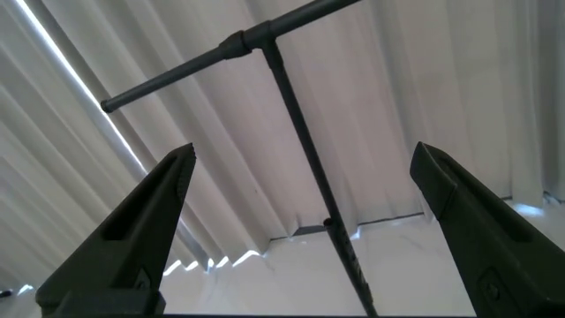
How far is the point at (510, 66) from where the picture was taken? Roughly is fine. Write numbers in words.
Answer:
one hundred two centimetres
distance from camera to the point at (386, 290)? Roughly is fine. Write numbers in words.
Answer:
one hundred twenty centimetres
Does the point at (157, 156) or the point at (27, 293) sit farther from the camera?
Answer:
the point at (27, 293)
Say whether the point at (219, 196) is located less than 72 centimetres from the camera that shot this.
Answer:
nope
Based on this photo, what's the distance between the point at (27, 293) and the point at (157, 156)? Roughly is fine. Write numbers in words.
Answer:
two hundred centimetres
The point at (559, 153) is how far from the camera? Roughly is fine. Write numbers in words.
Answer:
one hundred twelve centimetres
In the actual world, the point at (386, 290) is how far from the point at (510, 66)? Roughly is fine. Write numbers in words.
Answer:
ninety-eight centimetres
